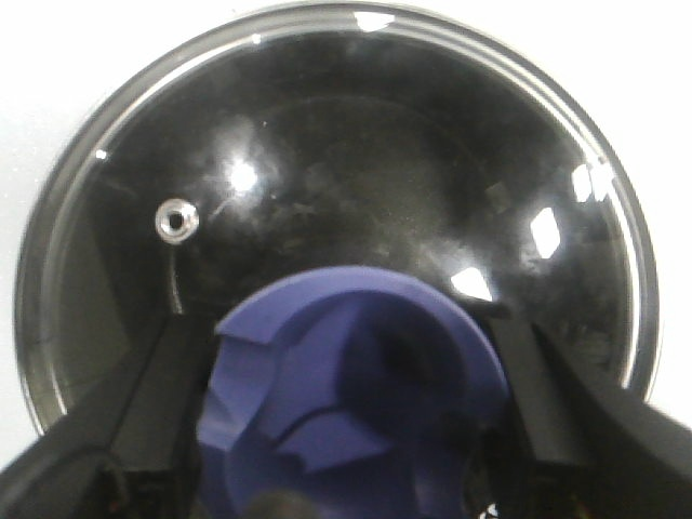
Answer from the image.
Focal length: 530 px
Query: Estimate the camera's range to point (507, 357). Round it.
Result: 10 centimetres.
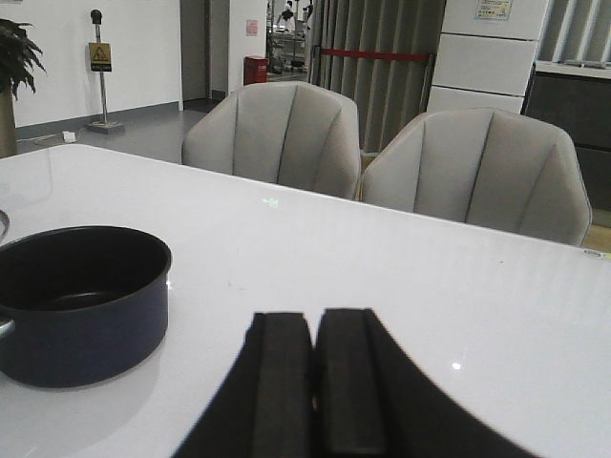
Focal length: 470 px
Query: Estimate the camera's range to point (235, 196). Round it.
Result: 91 centimetres.
